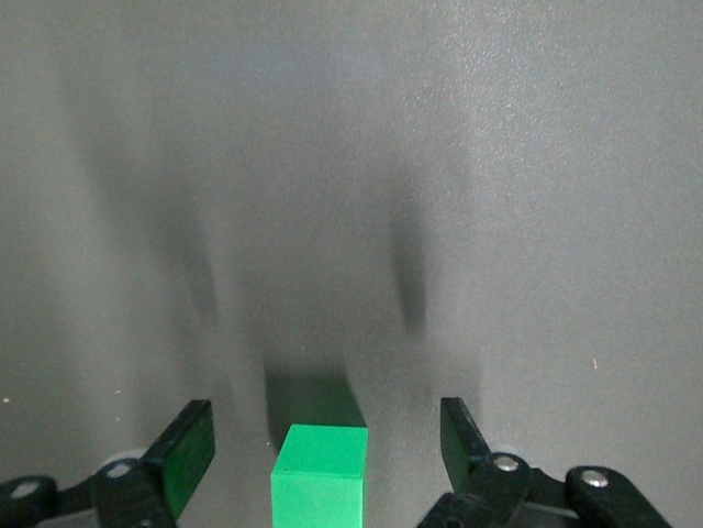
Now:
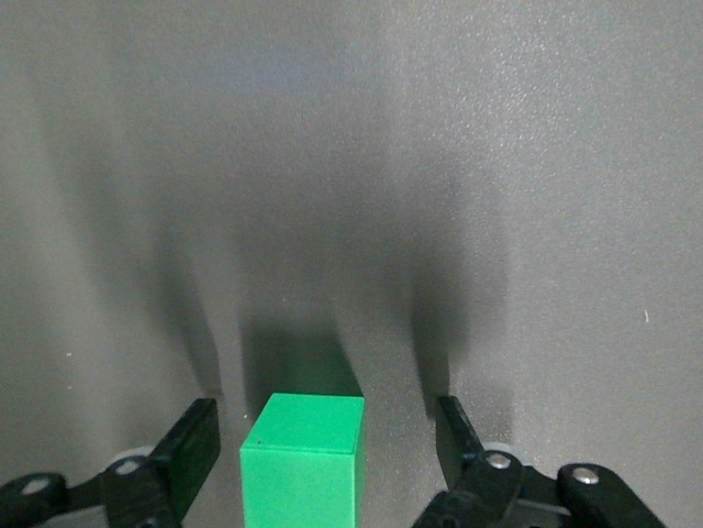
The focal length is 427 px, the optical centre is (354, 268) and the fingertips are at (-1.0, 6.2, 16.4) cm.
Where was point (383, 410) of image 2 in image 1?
[383, 438]
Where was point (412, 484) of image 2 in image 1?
[404, 496]
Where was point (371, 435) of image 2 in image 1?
[374, 459]
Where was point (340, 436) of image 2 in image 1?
[349, 463]
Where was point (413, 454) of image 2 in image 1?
[407, 473]
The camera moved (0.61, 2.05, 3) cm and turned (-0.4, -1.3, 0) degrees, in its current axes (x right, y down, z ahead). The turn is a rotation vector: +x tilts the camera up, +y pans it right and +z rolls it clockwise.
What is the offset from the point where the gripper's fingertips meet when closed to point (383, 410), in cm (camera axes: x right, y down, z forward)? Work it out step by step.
In image 1: (383, 438)
Lens distortion: small
Corrected for the turn = (383, 438) rotated by (0.4, 1.3, 0) degrees = (393, 435)
Disparity in y = 435 - 410 = 25 px
Pixels from centre = 435 - 268 = 167 px
Depth = (focal length * move down - pixels from centre * move ahead) / disparity = (427 * 2.05 - 167 * 3) / 25 = (875.35 - 501) / 25 = 374.35 / 25 = 15.0 cm
Right of the camera = (x - centre x) * depth / focal length = (383 - 354) * 15.0 / 427 = 1.0 cm
Down from the camera = (y - centre y) * depth / focal length = (410 - 268) * 15.0 / 427 = 5.0 cm
From the fingertips = (right, down, depth) - fingertips = (1.0, 5.0, 15.0) - (-1.0, 6.2, 16.4) = (2.0, -1.2, -1.4) cm
Between the fingers? maybe
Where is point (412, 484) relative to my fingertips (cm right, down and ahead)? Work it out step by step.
In image 1: (404, 496)
Lens distortion: small
Corrected for the turn = (404, 496) rotated by (0.4, 1.3, 0) degrees = (414, 493)
Disparity in y = 493 - 484 = 9 px, too small to triangulate
Depth: about 15.5 cm
Right of the camera = (x - centre x) * depth / focal length = (412 - 354) * 15.5 / 427 = 2.1 cm
Down from the camera = (y - centre y) * depth / focal length = (484 - 268) * 15.5 / 427 = 7.8 cm
From the fingertips = (right, down, depth) - fingertips = (2.1, 7.8, 15.5) - (-1.0, 6.2, 16.4) = (3.1, 1.6, -0.9) cm
Between the fingers? maybe
